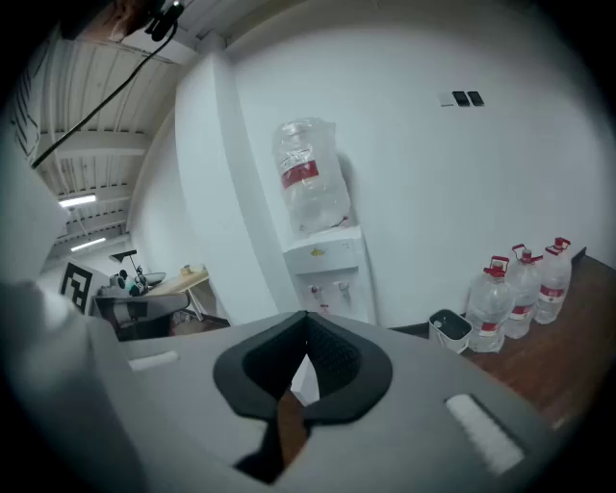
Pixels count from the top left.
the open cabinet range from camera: Can't see any open cabinet.
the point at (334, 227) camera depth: 56 centimetres.
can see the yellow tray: No.
